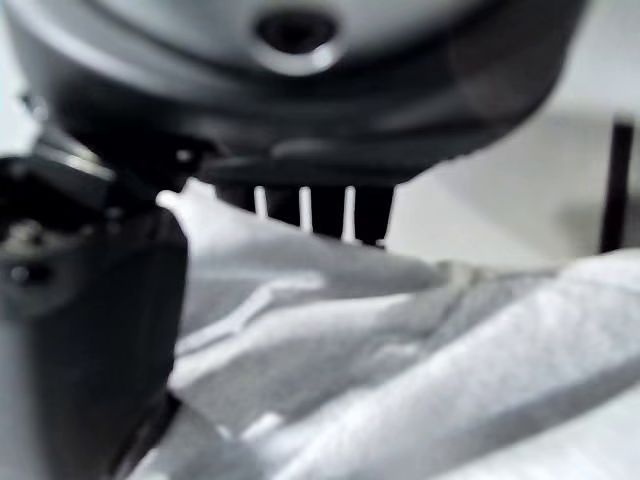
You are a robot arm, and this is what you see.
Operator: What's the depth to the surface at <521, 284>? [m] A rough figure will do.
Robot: around 0.10 metres
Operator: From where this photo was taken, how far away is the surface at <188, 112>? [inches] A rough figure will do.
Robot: around 2 inches
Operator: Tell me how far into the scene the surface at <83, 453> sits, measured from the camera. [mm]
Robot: around 64 millimetres
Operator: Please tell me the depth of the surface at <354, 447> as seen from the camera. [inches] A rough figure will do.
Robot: around 4 inches
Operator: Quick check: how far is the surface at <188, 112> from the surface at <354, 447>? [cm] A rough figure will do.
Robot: around 10 centimetres
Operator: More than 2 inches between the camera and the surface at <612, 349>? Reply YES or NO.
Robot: YES
